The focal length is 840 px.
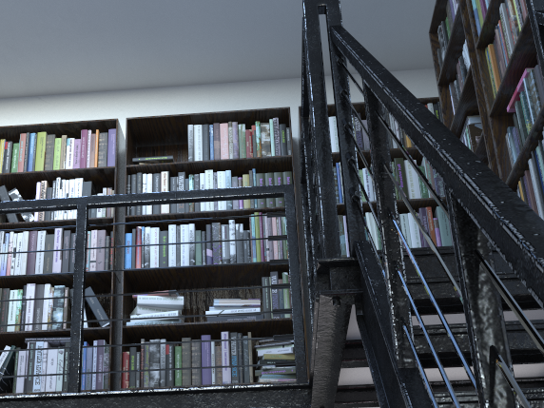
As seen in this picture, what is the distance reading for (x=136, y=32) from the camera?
437 centimetres

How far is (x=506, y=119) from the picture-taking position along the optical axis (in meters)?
2.94

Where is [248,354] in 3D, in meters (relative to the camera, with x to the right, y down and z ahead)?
(-0.11, 0.68, 3.82)

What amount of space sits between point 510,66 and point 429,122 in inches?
66.9

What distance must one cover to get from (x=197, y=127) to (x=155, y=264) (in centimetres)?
80

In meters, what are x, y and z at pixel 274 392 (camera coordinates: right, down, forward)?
(0.01, 0.69, 3.07)

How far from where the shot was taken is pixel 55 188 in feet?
13.9

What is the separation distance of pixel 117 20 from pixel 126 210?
0.97 meters

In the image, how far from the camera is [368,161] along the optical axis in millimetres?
4338

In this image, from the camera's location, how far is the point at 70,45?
4.42 meters

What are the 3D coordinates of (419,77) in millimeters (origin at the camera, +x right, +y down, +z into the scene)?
(820, -703, 4794)

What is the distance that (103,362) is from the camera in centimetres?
381

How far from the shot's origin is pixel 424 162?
424cm

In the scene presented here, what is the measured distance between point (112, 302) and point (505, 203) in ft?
10.9

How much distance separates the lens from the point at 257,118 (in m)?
4.45

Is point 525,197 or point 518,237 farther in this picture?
point 525,197

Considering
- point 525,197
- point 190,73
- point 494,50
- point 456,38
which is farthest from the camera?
point 190,73

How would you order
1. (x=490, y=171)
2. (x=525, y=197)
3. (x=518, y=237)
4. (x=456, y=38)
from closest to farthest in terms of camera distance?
(x=518, y=237) < (x=490, y=171) < (x=525, y=197) < (x=456, y=38)

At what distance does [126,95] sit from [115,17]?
633 mm

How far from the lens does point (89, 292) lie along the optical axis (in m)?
3.97

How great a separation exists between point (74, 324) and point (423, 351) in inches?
74.9

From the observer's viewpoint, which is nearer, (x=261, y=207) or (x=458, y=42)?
(x=458, y=42)

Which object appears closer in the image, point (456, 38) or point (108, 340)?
point (456, 38)
